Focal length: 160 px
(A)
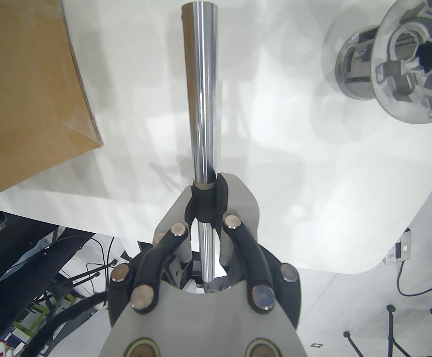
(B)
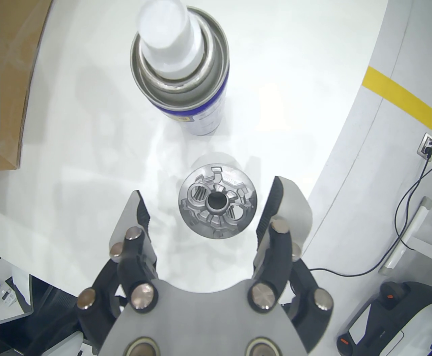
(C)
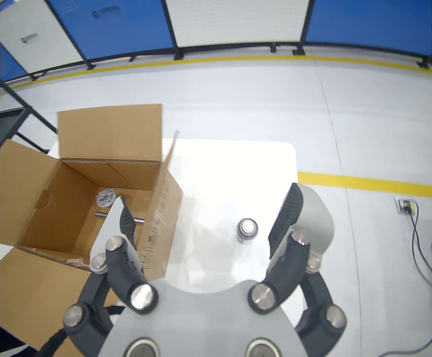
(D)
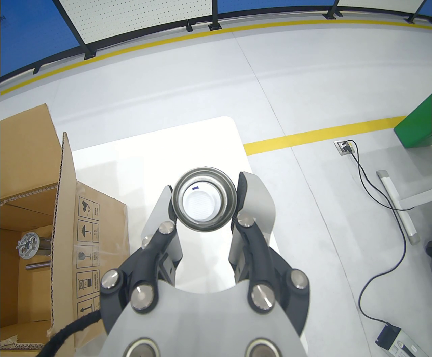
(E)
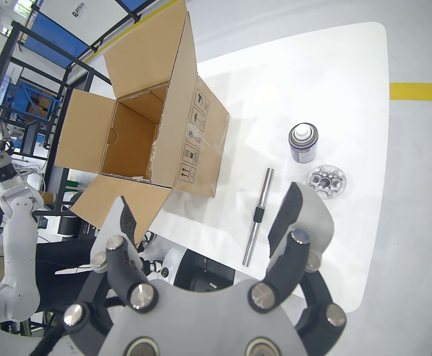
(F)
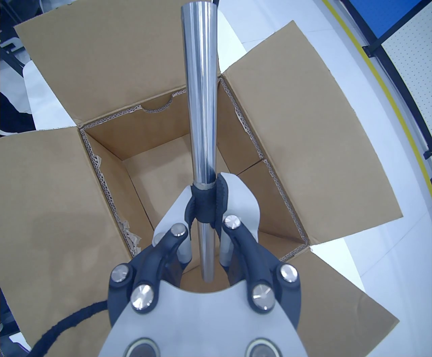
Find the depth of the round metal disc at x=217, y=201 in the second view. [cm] Depth: 11.3cm.
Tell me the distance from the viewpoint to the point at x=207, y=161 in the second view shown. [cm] It's roughly 17.1cm from the lens.
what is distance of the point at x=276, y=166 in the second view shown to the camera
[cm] Roughly 16.4cm.
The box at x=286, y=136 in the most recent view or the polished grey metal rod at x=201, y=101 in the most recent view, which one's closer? The polished grey metal rod is nearer.
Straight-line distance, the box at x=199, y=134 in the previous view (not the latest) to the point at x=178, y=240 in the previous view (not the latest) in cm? Approximately 31.2cm.
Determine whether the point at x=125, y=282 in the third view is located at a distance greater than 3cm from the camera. Yep
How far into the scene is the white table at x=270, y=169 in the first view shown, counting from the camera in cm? The white table at x=270, y=169 in the first view shown sits about 15.5cm away.
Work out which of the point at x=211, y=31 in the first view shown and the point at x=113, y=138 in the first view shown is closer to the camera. Looks like the point at x=211, y=31 in the first view shown.
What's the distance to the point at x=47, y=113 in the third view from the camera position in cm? Roughly 189.2cm from the viewpoint.
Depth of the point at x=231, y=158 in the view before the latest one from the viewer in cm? Close to 42.9cm.
